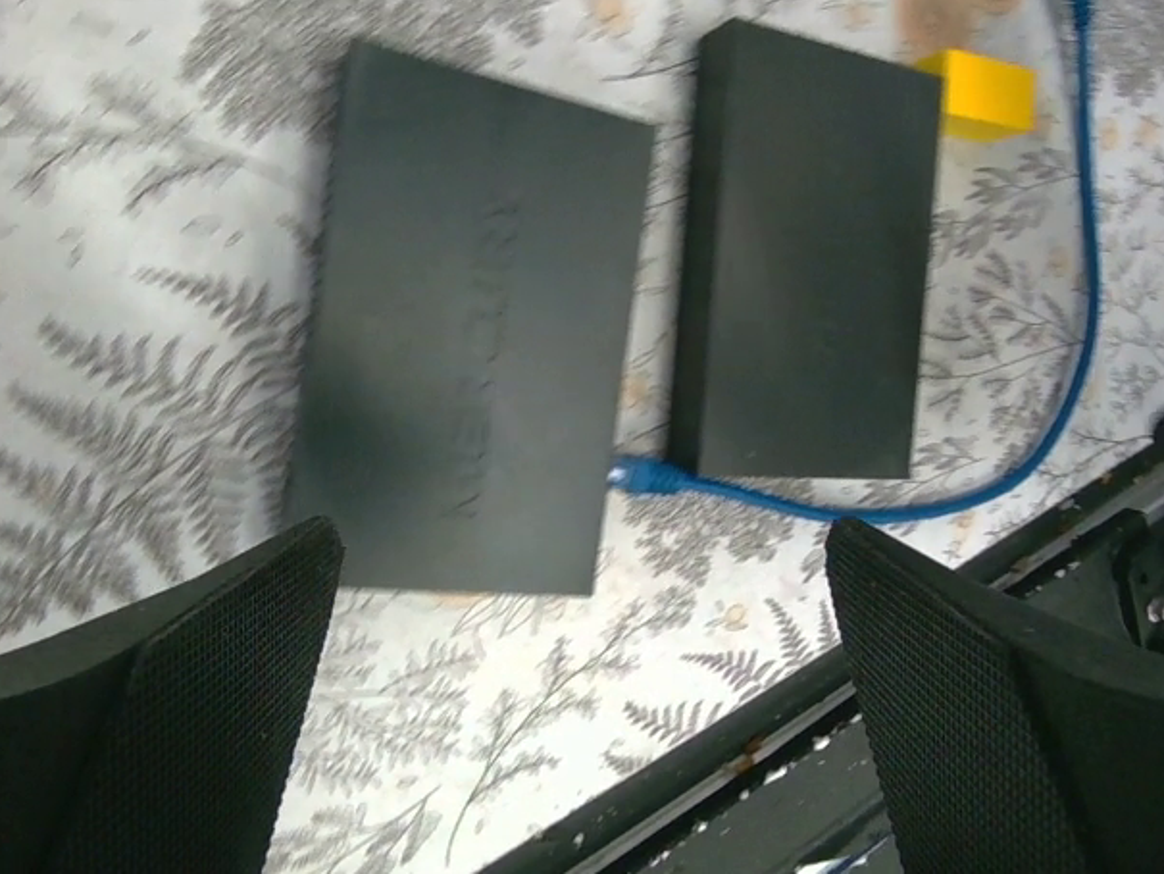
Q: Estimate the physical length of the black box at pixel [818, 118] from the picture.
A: Roughly 15.5 cm.
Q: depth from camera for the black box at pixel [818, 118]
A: I'd say 29.6 cm.
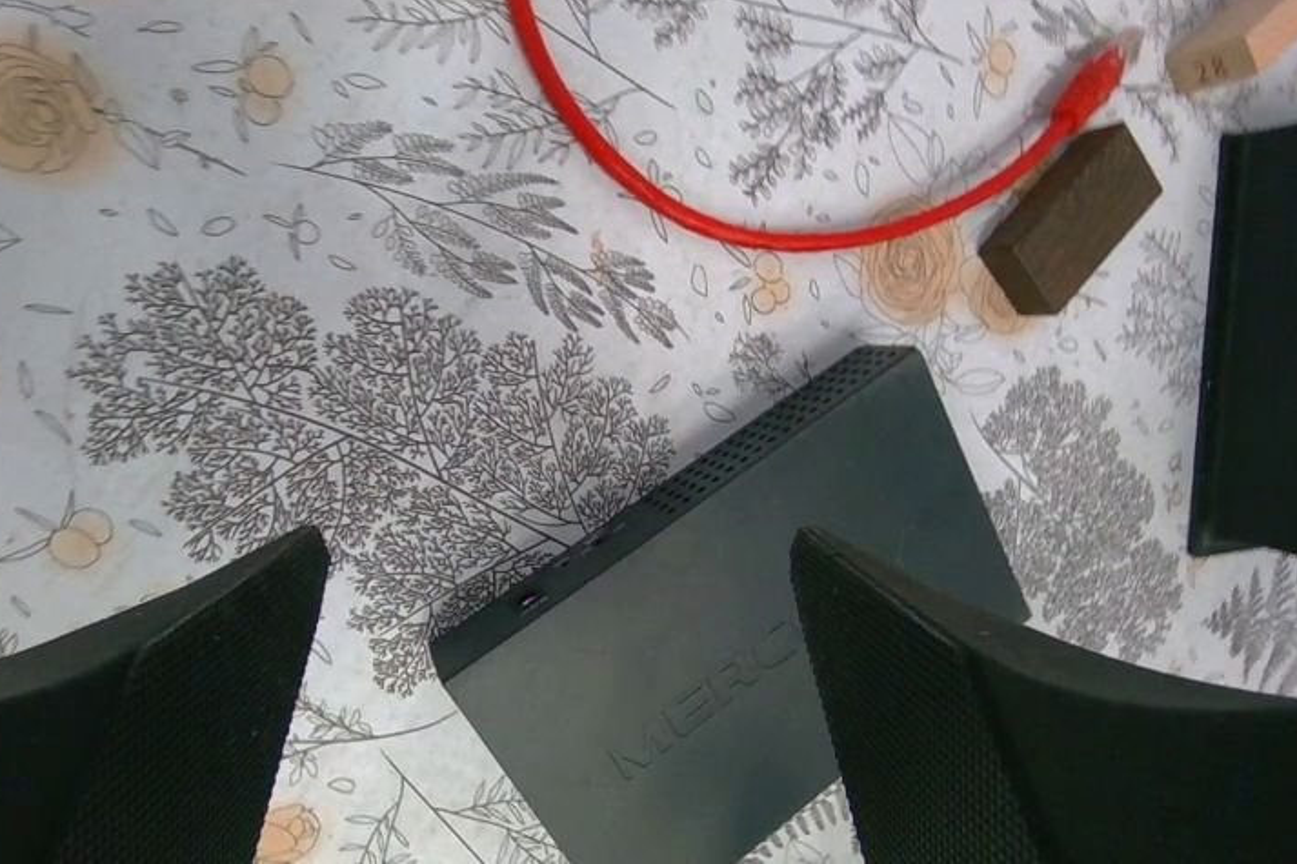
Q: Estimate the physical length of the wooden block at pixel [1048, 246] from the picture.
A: Roughly 6.2 cm.
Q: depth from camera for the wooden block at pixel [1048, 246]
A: I'd say 24.2 cm.
